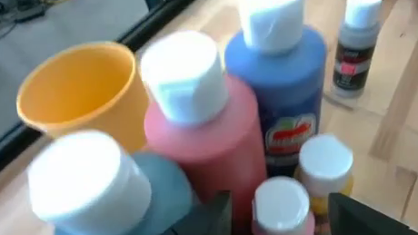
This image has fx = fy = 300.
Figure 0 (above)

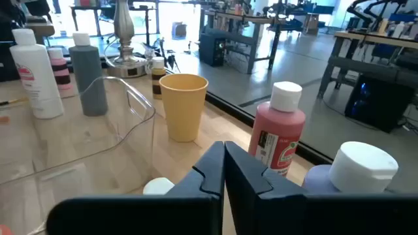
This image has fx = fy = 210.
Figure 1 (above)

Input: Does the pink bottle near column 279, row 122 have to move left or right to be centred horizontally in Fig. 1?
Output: left
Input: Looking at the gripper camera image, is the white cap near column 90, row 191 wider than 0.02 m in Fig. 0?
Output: yes
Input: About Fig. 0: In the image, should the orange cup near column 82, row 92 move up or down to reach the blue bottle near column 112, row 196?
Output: down
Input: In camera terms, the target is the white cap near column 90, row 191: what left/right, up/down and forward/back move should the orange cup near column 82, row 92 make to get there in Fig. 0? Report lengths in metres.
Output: right 0.095, down 0.058 and back 0.159
